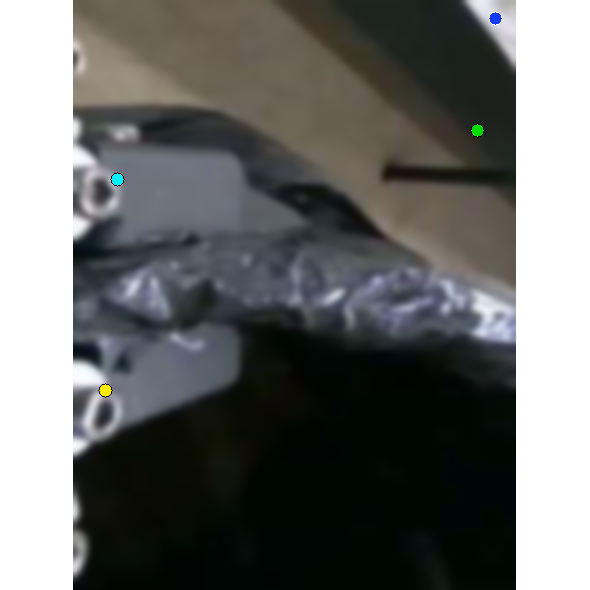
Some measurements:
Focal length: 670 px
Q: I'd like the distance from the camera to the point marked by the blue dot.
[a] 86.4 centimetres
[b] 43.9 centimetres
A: [b]
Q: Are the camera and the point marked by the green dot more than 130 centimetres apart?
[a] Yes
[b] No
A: [b]
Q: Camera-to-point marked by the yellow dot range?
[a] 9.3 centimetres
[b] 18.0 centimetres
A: [a]
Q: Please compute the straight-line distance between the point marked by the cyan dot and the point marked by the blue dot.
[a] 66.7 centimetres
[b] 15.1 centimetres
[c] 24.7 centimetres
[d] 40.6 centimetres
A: [d]
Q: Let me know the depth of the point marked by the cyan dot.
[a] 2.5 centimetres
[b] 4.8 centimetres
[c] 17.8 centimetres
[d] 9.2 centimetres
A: [d]
